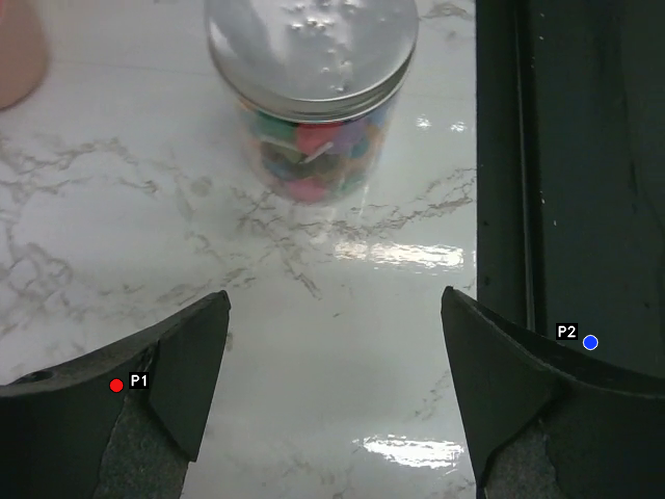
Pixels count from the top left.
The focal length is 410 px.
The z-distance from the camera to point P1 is 0.074 metres.
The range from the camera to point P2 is 0.229 metres.
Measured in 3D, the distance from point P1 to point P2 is 0.242 metres.
